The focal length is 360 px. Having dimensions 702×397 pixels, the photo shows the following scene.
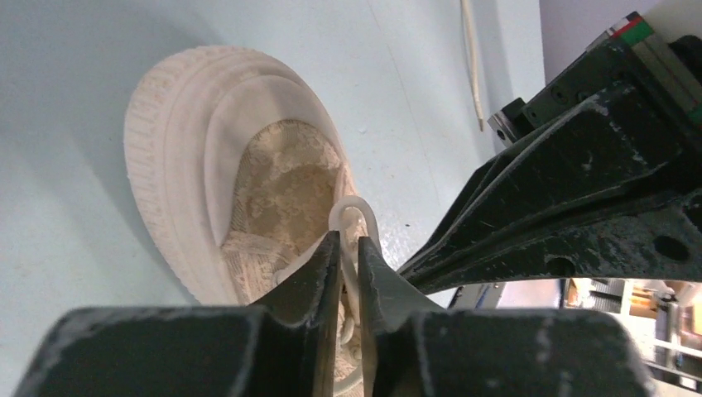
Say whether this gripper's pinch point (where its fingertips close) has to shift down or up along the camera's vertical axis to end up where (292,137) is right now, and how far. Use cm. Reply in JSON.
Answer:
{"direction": "up", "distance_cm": 4.4}

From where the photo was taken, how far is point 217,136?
124mm

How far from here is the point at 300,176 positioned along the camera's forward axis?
0.177 m

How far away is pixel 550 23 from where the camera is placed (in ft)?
2.093

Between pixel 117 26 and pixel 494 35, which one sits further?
pixel 494 35

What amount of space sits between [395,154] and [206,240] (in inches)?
7.63

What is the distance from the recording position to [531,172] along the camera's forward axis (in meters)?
0.109

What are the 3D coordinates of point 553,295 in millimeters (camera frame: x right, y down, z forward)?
(495, 239, 875)

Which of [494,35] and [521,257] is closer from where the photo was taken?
[521,257]

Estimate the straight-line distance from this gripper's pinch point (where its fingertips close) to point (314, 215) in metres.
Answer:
0.043

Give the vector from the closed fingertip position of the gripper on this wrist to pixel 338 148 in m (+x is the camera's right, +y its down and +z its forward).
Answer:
(-0.005, -0.043, 0.026)

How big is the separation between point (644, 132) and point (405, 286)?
6.8 centimetres

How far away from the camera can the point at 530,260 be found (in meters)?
0.121

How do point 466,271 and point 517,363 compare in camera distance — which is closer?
point 517,363

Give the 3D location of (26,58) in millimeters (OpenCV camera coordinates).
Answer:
(-112, -48, 121)

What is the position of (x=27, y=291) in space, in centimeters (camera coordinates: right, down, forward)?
(-11.7, 3.3, 12.7)

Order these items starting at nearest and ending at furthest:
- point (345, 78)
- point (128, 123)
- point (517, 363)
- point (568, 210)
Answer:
point (517, 363) < point (568, 210) < point (128, 123) < point (345, 78)

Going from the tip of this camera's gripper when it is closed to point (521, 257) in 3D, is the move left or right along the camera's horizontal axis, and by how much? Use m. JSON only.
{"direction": "right", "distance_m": 0.061}

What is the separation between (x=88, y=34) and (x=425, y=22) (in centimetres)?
26.3

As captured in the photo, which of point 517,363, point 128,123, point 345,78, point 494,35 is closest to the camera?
point 517,363

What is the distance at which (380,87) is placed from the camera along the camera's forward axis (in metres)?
0.274

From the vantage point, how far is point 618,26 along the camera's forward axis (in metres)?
0.091

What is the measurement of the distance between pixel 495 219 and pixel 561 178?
0.028m

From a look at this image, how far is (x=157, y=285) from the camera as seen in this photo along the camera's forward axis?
6.34 inches

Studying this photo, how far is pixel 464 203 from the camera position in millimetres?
175

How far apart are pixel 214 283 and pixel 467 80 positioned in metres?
0.348

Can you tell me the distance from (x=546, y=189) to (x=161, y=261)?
15.9cm
